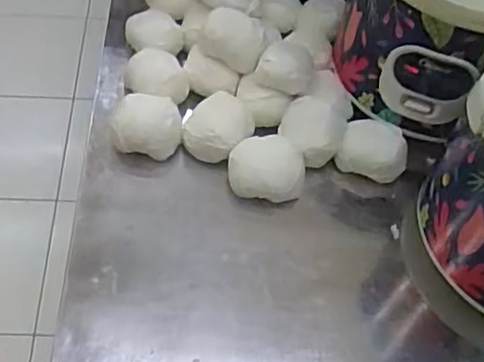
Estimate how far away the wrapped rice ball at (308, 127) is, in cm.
71.3
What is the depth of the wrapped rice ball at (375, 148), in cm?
70.6
